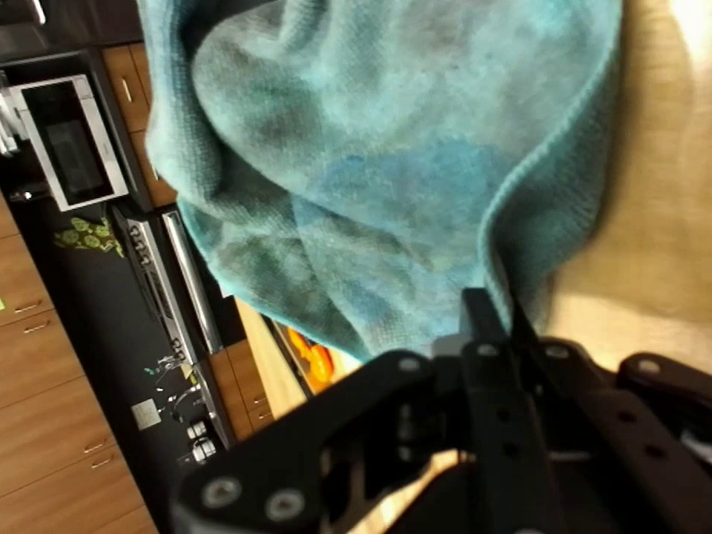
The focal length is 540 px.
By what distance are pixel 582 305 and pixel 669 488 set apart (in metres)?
0.10

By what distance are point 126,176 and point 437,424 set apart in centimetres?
268.1

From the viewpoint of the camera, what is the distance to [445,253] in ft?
0.60

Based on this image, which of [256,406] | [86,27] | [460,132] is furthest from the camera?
[256,406]

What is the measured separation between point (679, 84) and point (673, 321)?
60mm

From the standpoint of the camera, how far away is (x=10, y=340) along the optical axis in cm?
262.4

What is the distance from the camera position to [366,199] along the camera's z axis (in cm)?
18.4

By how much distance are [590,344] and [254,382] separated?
2.81 meters

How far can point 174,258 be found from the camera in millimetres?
2538

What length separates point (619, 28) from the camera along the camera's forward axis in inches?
4.56

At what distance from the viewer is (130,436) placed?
10.125 feet

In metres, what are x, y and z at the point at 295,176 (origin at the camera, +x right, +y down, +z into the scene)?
(-0.021, -0.033, 0.196)

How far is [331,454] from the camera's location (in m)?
0.09

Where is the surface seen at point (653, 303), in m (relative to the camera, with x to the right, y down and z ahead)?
(0.079, 0.010, 0.140)

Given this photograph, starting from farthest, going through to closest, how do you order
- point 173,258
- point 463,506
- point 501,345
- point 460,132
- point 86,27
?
point 173,258 > point 86,27 > point 460,132 > point 501,345 > point 463,506

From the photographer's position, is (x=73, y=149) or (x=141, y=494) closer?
(x=73, y=149)

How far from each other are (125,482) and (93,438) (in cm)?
31.0

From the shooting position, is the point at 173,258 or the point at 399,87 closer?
the point at 399,87

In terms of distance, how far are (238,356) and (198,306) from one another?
359mm

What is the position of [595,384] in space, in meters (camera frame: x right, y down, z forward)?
(0.048, 0.024, 0.107)

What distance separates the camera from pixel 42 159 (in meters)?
2.48

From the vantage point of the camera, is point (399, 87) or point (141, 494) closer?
point (399, 87)

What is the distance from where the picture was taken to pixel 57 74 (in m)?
2.51
